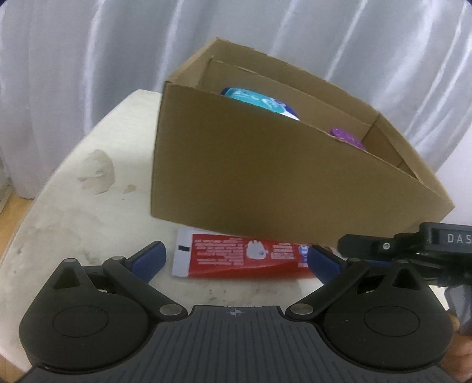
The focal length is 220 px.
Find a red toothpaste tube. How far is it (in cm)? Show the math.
Pixel: (244, 259)
Opposite edges: (242, 278), (246, 237)
Apparent size = √((246 - 242)² + (278 - 237)²) = 41 px
True size ≈ 3.0 cm
Depth = focal length × true size / apparent size = 220 × 3.0 / 41 = 16.1 cm
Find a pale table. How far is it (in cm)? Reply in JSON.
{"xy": [73, 212], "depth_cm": 14.1}
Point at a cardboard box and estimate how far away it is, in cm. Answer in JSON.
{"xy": [265, 176], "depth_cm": 12.4}
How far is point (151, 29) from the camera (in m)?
0.301
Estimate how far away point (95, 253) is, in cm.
13.0
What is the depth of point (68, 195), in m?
0.147
